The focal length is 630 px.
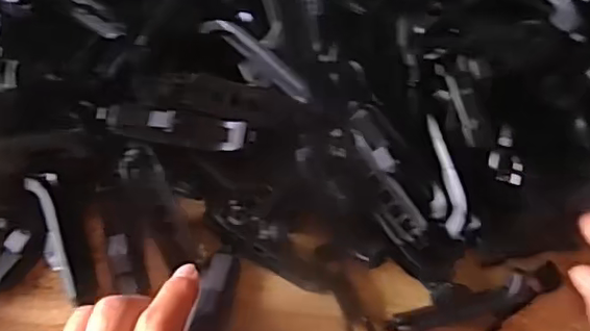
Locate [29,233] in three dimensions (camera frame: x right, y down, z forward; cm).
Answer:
(-13.3, 3.4, 31.6)

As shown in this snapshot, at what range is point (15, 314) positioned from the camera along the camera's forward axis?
318mm

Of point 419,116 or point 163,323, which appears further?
point 419,116

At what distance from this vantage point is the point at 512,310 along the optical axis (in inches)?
12.72

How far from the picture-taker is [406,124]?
31.8cm

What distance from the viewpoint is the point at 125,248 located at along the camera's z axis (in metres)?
0.32

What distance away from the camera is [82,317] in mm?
269

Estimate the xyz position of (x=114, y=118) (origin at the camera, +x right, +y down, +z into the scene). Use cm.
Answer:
(-9.0, -2.4, 31.2)

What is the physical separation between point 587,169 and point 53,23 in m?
0.27

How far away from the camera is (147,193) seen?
0.31 meters

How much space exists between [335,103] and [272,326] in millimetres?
115

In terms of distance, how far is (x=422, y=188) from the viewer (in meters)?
0.32

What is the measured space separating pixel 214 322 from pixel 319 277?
58mm

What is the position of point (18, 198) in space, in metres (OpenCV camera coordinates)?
(-0.137, 0.016, 0.310)

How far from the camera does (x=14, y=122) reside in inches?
12.02

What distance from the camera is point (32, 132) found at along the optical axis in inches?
12.13

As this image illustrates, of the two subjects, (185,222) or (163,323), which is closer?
(163,323)

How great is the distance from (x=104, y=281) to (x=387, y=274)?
0.15m

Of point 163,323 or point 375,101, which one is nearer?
point 163,323

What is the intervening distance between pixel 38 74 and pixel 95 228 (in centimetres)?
8.3
